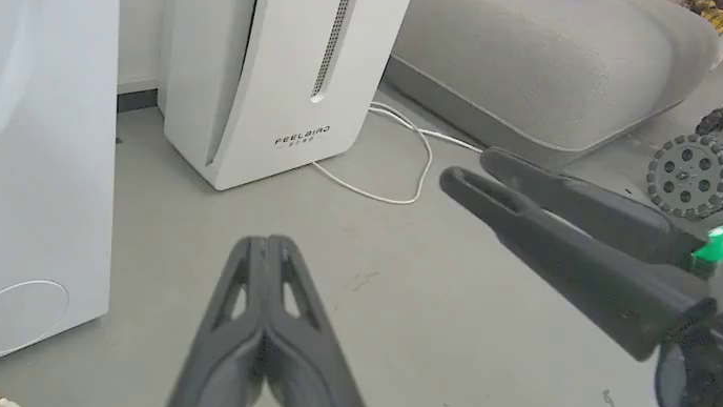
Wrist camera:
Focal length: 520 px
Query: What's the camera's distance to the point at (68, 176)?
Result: That's 0.455 m.
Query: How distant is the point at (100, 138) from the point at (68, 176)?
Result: Roughly 0.049 m.
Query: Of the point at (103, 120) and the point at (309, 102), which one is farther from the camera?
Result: The point at (309, 102) is farther.
